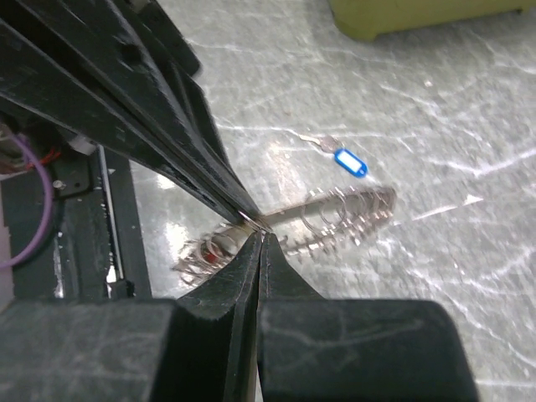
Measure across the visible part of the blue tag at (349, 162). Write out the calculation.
True size ≈ 4.9 cm
Opposite edges: (335, 151), (365, 174)
Apparent size = sqrt((365 - 335)^2 + (174 - 151)^2) = 38 px
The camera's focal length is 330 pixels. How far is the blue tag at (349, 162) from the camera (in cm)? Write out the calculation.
Depth = focal length * true size / apparent size = 330 * 4.9 / 38 = 42.6 cm
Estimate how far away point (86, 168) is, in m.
0.43
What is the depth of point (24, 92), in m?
0.10
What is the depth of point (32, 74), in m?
0.10
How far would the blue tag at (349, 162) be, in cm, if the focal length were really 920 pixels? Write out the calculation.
Depth = focal length * true size / apparent size = 920 * 4.9 / 38 = 118.6 cm
